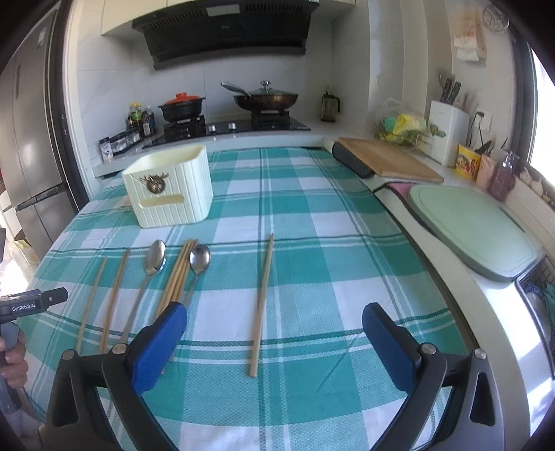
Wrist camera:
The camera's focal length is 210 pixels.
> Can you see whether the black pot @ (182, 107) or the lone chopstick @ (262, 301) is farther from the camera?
Probably the black pot.
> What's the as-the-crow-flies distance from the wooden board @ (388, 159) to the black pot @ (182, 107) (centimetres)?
Roughly 89.8 centimetres in a straight line.
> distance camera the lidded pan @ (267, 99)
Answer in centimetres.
About 77.7 centimetres.
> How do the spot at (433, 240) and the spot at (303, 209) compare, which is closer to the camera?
Looks like the spot at (433, 240).
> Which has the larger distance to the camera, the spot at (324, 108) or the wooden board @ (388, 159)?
Probably the spot at (324, 108).
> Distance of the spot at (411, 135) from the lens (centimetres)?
Approximately 62.3 centimetres.
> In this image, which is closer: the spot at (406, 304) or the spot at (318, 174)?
The spot at (406, 304) is nearer.
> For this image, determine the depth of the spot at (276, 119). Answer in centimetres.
Close to 88.4 centimetres.
